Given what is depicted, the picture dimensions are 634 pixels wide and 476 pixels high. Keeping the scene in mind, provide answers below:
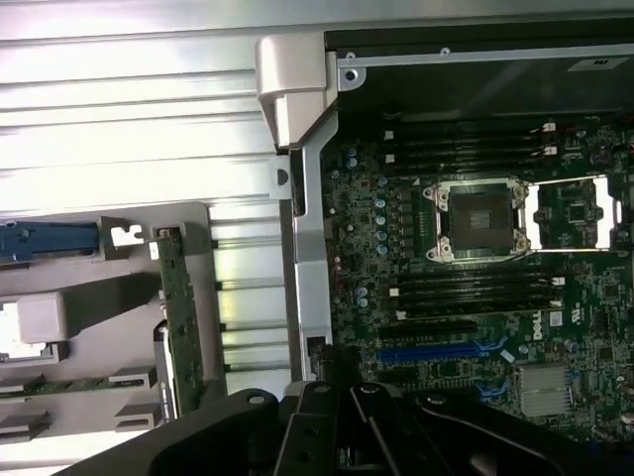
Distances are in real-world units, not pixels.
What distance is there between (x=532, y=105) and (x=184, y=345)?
351 mm

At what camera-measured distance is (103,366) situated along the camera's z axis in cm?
36.7

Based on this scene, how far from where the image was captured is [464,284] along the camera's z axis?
1.164ft

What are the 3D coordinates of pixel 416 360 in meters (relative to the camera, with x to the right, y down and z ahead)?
(0.092, 0.108, 0.357)

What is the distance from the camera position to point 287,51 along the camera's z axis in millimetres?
200

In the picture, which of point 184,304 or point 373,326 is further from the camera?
point 373,326

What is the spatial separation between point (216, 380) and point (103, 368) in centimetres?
10.8

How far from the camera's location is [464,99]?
0.986 ft

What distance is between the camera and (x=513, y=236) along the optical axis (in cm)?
35.4

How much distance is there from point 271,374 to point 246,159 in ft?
0.68

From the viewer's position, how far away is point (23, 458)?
37.7 centimetres

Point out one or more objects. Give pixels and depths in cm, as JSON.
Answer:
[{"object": "green motherboard", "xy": [396, 219], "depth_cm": 35.3}, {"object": "gpu", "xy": [179, 317], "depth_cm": 30.8}, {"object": "holder", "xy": [42, 317], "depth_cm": 22.4}]

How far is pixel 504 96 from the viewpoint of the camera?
0.30 m

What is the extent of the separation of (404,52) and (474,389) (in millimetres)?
299

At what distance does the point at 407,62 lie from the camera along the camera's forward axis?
0.665 feet

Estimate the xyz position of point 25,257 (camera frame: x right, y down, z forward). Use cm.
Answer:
(-18.3, 0.9, 24.2)

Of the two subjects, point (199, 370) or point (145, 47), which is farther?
point (145, 47)
